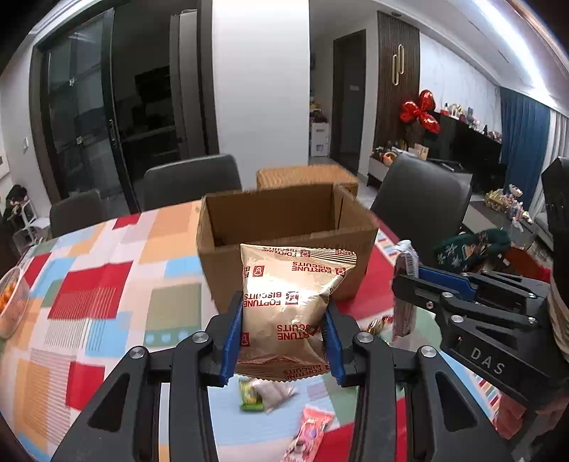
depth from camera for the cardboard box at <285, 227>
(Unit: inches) 16.2 inches
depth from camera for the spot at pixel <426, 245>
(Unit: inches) 26.4 inches
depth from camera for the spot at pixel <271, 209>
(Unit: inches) 15.1 inches
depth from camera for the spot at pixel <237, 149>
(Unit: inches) 51.9 inches
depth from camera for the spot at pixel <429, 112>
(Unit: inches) 78.4 inches
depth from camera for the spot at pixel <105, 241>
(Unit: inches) 19.8 inches
